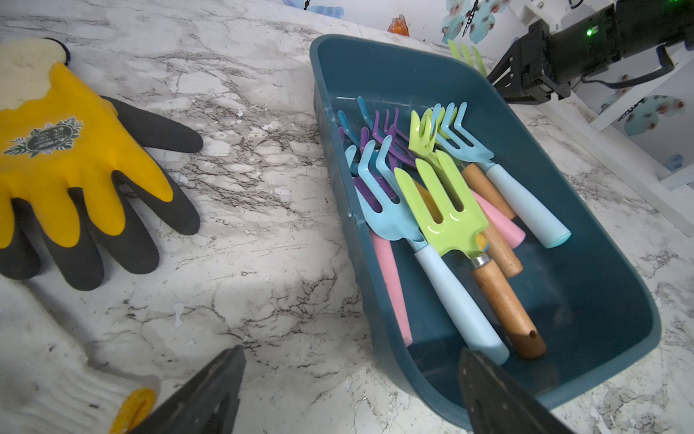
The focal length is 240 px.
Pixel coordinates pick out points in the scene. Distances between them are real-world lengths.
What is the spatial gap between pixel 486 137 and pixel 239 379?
14.40 inches

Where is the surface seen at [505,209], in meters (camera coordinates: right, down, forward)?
(0.179, -0.013, 0.281)

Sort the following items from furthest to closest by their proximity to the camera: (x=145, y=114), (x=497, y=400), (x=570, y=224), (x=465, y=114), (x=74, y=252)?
(x=465, y=114) > (x=570, y=224) > (x=145, y=114) > (x=74, y=252) > (x=497, y=400)

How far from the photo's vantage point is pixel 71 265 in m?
0.15

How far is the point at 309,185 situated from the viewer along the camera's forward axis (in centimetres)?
25.1

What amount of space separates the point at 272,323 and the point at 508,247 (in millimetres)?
233

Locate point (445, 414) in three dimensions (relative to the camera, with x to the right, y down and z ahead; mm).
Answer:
(45, 85, 114)

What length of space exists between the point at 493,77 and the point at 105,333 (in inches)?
19.19

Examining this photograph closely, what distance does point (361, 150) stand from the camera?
27.7 centimetres

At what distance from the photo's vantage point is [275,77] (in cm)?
32.4

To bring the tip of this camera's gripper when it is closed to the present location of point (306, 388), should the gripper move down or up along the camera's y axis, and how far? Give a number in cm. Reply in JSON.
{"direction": "down", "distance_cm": 5.6}

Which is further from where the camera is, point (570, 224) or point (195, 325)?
point (570, 224)

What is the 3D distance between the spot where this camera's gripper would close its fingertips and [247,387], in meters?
0.10

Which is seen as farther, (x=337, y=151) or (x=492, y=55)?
(x=492, y=55)

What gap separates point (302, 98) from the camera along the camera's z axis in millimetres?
317

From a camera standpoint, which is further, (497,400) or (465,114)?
(465,114)

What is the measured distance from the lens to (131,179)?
18.1 cm

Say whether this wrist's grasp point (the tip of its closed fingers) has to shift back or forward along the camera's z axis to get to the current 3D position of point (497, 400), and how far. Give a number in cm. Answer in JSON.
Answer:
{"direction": "back", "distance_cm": 2.8}

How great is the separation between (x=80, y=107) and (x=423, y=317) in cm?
32.2

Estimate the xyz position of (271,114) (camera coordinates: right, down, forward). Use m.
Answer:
(-0.094, -0.118, 0.287)

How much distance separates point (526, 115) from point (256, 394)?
1.961 feet

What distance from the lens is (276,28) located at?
0.39m

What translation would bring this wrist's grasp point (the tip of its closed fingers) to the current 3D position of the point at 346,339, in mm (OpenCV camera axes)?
(-3, 35, 92)

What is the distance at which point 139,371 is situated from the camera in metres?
0.15

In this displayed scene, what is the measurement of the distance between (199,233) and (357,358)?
0.15 metres

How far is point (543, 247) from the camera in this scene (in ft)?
0.89

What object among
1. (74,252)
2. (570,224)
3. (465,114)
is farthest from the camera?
(465,114)
